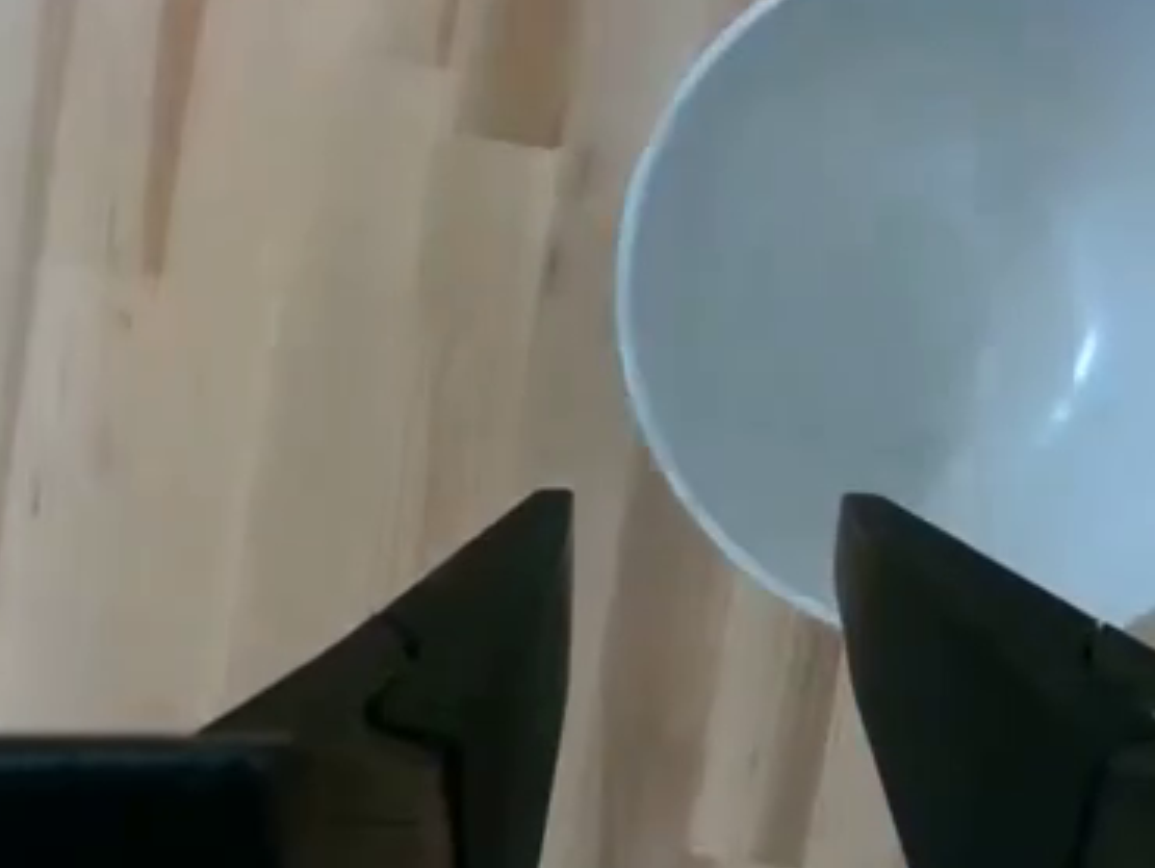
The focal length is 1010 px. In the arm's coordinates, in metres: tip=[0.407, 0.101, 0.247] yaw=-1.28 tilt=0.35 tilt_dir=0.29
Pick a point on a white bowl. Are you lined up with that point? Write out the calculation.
White bowl: at (981, 266)
Where the gripper would land: (662, 418)
Gap right in the image ~ 0.083 m
Gap up in the image ~ 0.045 m
Image right, in the arm's axes = (cos(yaw), sin(yaw)) = (cos(-1.28), sin(-1.28)) = (0.287, -0.958)
Image up, in the arm's axes = (-sin(yaw), cos(yaw)) = (0.958, 0.287)
Move = gap right * image right + gap up * image up = 0.083 * (0.287, -0.958) + 0.045 * (0.958, 0.287) = (0.067, -0.067) m
Goal = tip + move = (0.407, 0.101) + (0.067, -0.067) = (0.474, 0.034) m
Distance to move = sqrt(0.067**2 + (-0.067)**2) = 0.095 m
Lined up (within 0.02 m)? 0.095 >= 0.02, so no
